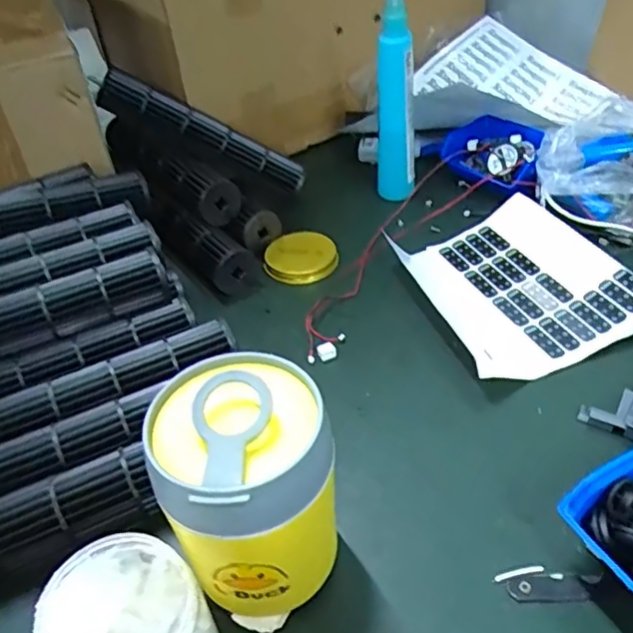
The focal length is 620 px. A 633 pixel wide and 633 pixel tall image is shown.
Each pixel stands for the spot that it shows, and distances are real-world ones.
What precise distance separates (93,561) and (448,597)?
0.197 metres

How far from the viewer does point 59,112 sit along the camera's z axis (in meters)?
0.665

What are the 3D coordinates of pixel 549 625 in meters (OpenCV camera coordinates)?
(0.127, 0.169, 0.338)

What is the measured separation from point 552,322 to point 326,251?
22.4 centimetres

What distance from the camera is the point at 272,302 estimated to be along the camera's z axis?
578mm

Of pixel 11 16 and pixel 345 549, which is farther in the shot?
pixel 11 16

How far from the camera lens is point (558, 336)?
0.505 meters

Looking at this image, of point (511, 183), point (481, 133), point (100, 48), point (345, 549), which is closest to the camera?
point (345, 549)

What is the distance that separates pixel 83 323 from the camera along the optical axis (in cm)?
49.0

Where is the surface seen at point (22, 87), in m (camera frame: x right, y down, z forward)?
(-0.286, -0.222, 0.601)

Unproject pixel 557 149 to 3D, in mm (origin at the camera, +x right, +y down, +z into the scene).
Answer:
(228, -158, 585)

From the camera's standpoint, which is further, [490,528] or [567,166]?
[567,166]

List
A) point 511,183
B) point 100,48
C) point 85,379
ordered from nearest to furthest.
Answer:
1. point 85,379
2. point 511,183
3. point 100,48

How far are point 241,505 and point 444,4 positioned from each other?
75.8 cm

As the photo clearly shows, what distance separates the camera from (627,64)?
0.806 metres

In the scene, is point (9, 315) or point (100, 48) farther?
point (100, 48)

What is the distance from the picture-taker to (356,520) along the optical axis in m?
0.393

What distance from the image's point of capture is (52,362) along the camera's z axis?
1.573 ft

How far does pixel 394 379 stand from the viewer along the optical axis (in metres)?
0.498

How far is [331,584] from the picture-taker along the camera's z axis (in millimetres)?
368

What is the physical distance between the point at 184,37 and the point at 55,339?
1.181 ft

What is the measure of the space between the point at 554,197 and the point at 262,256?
0.293m

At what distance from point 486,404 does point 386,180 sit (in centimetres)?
32.3
